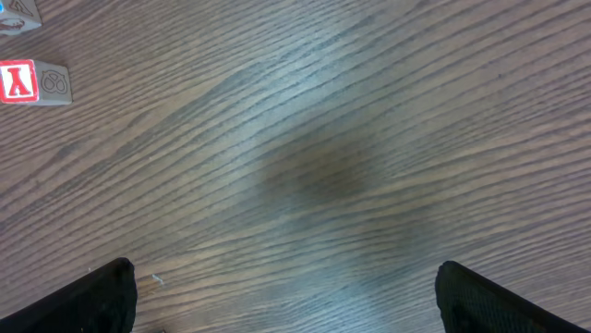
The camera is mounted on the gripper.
<question>Report the depth value at the pale wooden cube at pixel 35,80. Measure in centimeters. Reply in plain English.</question>
<answer>The pale wooden cube at pixel 35,80 appears at a camera distance of 21.5 cm.</answer>
<question>How should I move — left/right, up/down — so the gripper aims at the pale wooden cube at pixel 35,80 in centimeters? Reply in plain English.</question>
<answer>For the TCP to aim directly at the pale wooden cube at pixel 35,80, the required in-plane correction is 18.8 cm to the left and 3.8 cm up.</answer>
